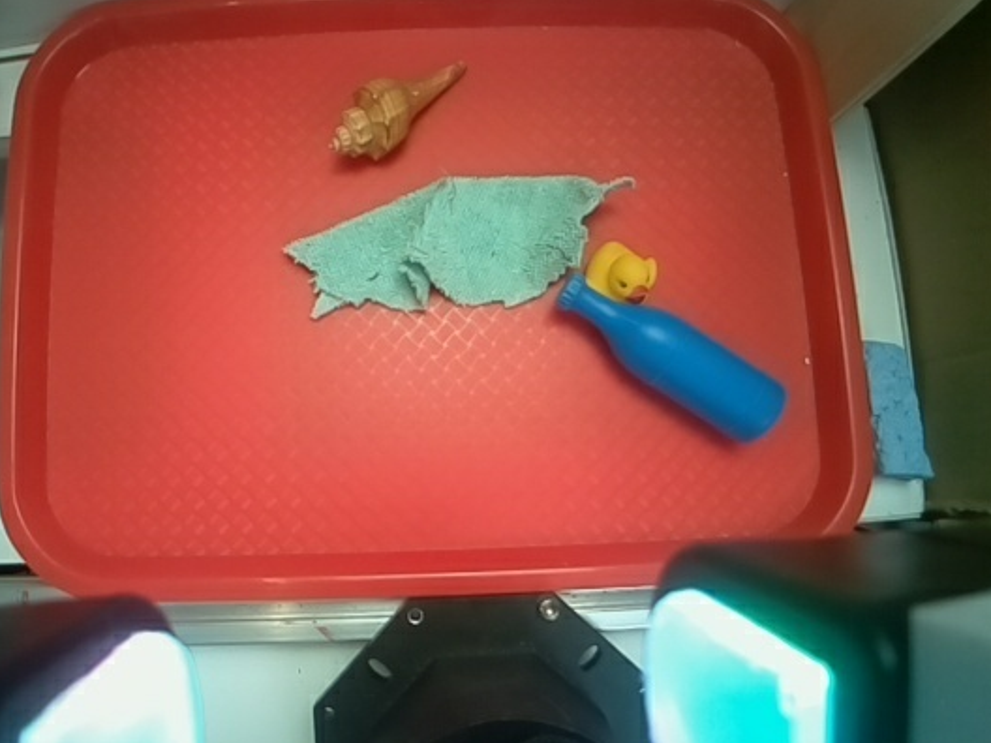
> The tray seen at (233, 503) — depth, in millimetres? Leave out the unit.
300
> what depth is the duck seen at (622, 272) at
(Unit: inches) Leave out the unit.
11.6
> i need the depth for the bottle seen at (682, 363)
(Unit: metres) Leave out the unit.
0.277
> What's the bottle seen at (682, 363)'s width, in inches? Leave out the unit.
1.3
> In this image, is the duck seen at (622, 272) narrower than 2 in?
yes
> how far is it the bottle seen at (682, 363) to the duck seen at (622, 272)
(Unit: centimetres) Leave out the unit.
5.3
